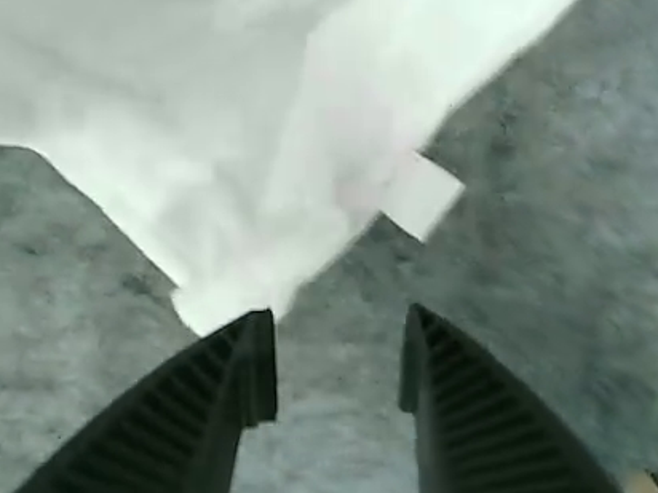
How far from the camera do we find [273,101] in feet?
0.51

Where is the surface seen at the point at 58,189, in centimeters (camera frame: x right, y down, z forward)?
(-6.2, -1.3, 16.2)

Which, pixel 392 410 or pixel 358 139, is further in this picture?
pixel 392 410

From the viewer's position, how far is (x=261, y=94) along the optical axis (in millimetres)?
155

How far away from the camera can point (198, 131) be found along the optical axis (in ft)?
0.52

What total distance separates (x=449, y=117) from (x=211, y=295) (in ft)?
0.24

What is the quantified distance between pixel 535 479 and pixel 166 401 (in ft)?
0.17

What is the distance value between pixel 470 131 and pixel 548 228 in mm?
34

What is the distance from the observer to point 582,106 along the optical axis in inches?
6.42

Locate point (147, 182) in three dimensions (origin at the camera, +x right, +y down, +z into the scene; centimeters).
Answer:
(-4.1, -1.5, 16.3)

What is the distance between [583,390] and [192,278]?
11.3 centimetres

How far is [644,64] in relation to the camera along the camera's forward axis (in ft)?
0.52

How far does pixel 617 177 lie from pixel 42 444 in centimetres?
16.5

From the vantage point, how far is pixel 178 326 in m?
0.18

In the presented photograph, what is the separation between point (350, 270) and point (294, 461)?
0.214ft

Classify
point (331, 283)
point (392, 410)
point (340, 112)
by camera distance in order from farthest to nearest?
point (392, 410)
point (331, 283)
point (340, 112)

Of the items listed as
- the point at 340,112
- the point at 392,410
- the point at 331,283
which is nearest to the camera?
the point at 340,112

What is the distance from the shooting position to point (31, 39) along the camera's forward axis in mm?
145

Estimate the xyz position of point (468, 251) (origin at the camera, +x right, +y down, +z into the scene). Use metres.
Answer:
(0.035, 0.001, 0.180)

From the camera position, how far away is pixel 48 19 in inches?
5.66

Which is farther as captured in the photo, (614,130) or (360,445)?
(360,445)

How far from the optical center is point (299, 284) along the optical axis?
0.18 metres

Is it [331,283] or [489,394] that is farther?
[331,283]
